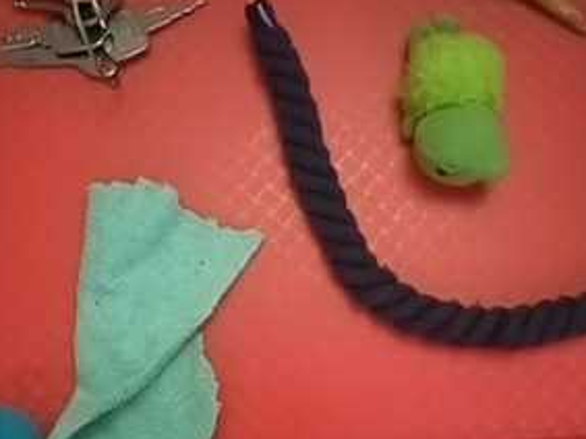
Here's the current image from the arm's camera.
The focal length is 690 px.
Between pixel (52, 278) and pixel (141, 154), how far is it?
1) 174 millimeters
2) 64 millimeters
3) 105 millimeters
2
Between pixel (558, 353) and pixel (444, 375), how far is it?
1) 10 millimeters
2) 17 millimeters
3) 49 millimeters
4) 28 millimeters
3
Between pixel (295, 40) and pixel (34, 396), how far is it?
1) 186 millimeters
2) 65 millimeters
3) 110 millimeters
1
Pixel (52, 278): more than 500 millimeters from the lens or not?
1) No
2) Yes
1
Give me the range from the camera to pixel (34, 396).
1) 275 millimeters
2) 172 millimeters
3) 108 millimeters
1
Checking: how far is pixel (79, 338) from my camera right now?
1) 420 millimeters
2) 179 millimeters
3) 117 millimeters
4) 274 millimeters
4
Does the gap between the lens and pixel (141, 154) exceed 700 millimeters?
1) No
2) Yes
1
